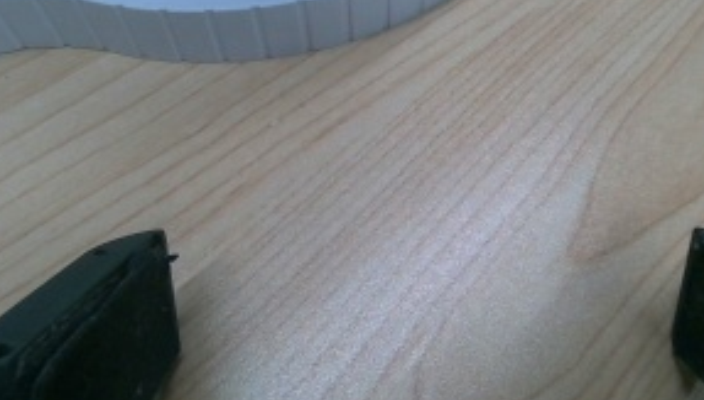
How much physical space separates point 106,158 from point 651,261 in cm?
11.4

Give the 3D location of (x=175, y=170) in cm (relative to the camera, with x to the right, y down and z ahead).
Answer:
(-3.7, -0.6, 11.4)

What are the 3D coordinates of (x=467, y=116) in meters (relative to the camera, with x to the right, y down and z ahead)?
(0.026, -0.019, 0.119)

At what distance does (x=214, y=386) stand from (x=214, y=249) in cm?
2.6

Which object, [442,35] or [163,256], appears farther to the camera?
[442,35]

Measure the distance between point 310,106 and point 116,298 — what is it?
6.6cm

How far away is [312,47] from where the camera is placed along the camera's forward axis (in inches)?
5.08

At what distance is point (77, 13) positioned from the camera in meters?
0.124

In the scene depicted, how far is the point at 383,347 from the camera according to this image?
0.094m

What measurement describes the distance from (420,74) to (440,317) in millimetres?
59

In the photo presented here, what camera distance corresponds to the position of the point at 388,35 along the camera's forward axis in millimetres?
132

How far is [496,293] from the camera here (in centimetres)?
9.9

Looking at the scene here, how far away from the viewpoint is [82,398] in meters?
0.063

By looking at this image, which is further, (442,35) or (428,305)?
(442,35)

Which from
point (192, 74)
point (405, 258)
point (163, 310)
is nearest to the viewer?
point (163, 310)

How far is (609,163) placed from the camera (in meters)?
0.112

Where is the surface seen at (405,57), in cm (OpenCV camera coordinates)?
(1.3, -3.4, 12.8)

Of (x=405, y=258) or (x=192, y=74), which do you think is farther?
(x=192, y=74)

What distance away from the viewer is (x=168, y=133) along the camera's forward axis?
0.119m

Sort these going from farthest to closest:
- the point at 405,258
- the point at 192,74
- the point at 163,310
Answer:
1. the point at 192,74
2. the point at 405,258
3. the point at 163,310

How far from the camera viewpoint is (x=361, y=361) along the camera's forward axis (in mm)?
93

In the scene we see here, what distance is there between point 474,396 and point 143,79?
0.101m
